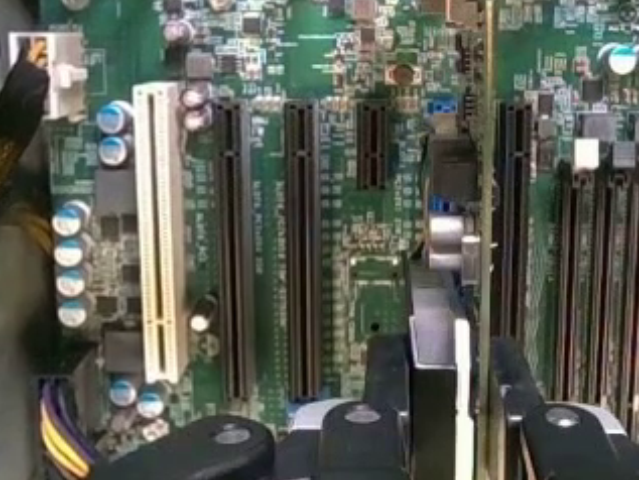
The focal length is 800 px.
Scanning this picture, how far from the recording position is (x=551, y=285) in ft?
0.783

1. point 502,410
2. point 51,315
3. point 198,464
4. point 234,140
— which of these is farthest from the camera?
point 51,315

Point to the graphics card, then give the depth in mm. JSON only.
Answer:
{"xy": [438, 347], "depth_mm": 138}

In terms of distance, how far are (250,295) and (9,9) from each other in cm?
10.7

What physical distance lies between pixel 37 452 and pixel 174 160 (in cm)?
10.2

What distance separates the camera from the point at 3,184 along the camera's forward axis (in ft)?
0.580

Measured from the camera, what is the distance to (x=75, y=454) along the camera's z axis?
0.220 m

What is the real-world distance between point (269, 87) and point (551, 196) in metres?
0.090

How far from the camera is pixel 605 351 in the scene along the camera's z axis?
241mm

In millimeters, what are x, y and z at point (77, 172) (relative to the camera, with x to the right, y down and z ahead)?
(-71, -20, 239)

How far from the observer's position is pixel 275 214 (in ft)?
0.782

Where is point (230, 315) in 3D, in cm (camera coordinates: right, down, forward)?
(-2.5, 2.1, 23.8)

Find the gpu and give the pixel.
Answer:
(438,303)

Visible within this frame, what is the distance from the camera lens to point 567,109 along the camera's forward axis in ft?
0.742

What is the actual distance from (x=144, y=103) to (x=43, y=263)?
0.219 ft

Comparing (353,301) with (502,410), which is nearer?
(502,410)

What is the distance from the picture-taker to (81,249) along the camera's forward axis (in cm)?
23.9

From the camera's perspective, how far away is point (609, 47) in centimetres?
21.9

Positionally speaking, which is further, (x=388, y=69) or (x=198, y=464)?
(x=388, y=69)
